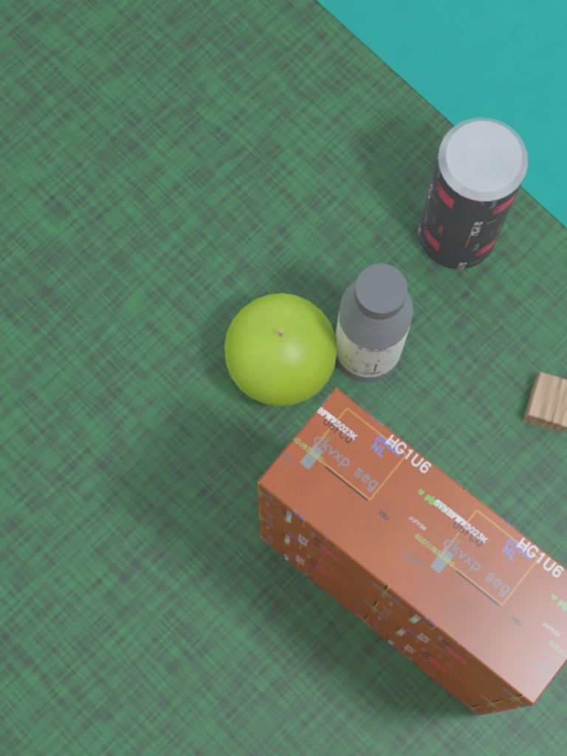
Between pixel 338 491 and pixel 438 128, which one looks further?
pixel 438 128

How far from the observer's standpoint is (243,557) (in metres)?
0.937

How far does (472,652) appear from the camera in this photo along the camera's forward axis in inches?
28.58

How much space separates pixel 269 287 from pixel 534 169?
2.987 ft

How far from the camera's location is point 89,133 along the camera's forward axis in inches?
39.73

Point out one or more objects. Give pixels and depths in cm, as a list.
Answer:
- box (417, 558): 73.7 cm

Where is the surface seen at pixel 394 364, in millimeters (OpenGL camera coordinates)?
(72, 9, -949)

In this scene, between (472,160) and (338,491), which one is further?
(472,160)

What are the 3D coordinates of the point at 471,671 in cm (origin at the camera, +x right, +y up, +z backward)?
(9.9, -15.5, -77.3)

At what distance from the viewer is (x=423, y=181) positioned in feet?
3.288

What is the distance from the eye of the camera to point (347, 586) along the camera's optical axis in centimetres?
83.8

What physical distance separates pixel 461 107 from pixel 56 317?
980 mm

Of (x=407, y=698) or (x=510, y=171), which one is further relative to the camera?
(x=407, y=698)

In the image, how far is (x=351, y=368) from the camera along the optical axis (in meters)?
0.943

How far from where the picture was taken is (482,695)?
0.820m

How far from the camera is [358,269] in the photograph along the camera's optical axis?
986 millimetres

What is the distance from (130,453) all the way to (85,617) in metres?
0.109

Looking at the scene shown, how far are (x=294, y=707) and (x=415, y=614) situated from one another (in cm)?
19.9
